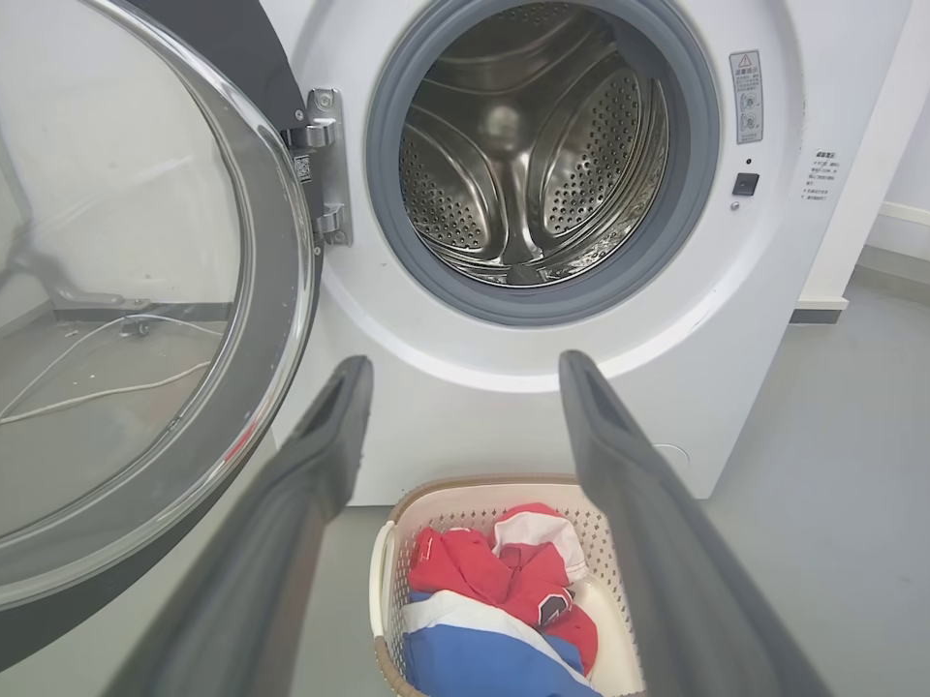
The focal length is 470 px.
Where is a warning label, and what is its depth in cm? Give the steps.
Pixel: (747, 69)
Edge pixels: (744, 51), (752, 142)
Size in the image = sqrt((752 - 744)**2 + (142 - 51)**2) = 91 px
True size ~ 8.1 cm
Depth = focal length * true size / size in the image = 470 * 8.1 / 91 = 41.8 cm
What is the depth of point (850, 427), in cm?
89.6
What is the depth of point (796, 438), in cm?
86.6
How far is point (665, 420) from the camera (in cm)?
60.7
